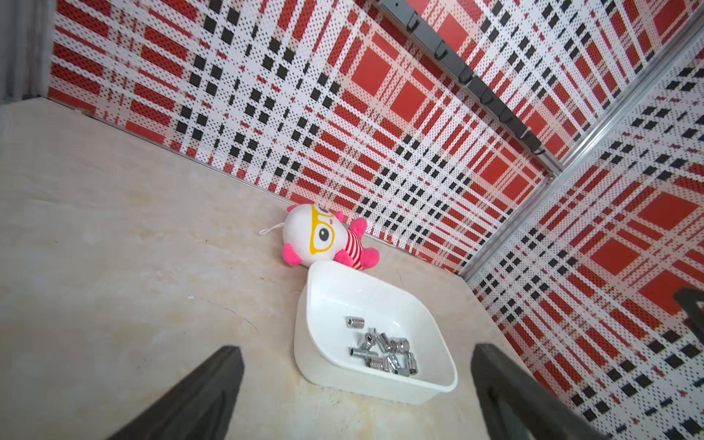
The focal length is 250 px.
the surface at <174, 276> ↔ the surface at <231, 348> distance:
28.5 centimeters
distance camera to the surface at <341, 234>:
47.4 centimeters
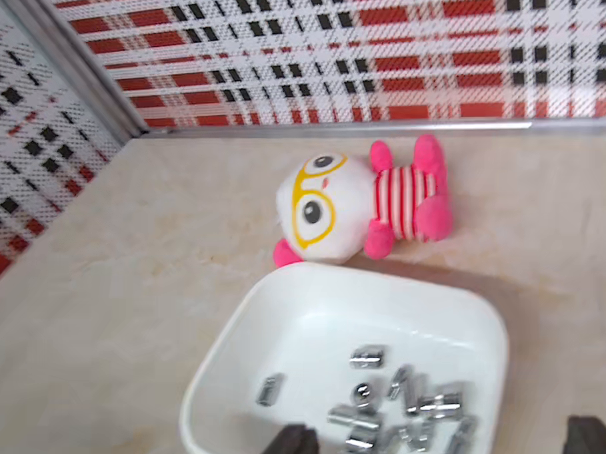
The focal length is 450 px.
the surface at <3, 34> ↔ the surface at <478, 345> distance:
79.2 centimeters
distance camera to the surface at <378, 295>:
41.6 centimeters
